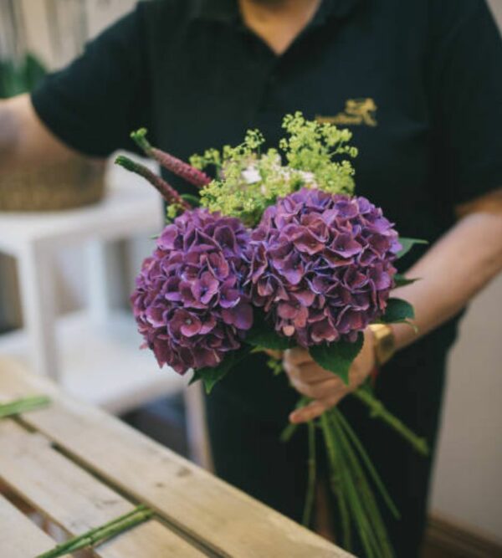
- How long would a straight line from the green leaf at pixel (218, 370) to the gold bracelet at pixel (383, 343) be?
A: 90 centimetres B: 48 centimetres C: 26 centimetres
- C
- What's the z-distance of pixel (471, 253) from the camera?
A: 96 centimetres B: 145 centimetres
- B
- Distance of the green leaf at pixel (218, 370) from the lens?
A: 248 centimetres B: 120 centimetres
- B
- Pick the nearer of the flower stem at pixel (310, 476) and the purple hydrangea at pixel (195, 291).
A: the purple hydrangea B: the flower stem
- A
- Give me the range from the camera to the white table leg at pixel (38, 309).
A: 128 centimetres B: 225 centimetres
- B
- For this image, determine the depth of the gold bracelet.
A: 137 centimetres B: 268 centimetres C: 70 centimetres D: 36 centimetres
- A
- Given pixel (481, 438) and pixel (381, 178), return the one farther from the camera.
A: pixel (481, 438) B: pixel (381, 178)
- A
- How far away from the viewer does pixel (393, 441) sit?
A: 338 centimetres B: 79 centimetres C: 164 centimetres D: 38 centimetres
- C
